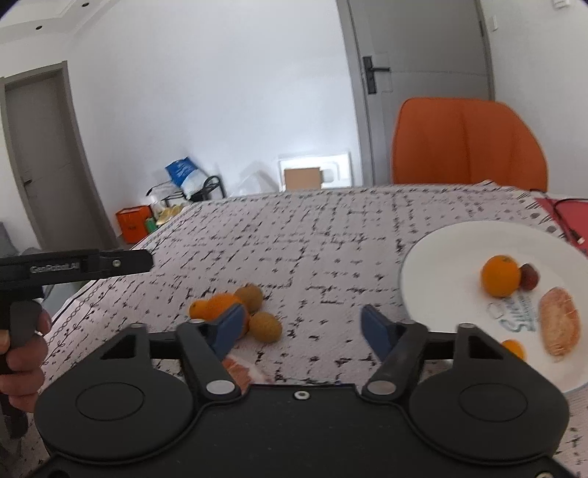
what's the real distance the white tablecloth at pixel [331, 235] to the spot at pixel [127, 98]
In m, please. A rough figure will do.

2.32 m

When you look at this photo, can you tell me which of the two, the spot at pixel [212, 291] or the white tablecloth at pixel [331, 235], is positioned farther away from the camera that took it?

The white tablecloth at pixel [331, 235]

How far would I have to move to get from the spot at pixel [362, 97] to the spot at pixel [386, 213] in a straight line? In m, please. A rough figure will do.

1.33 m

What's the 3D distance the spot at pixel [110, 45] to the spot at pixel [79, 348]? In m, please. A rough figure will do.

2.61 m

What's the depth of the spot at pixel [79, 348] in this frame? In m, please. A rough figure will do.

0.22 m

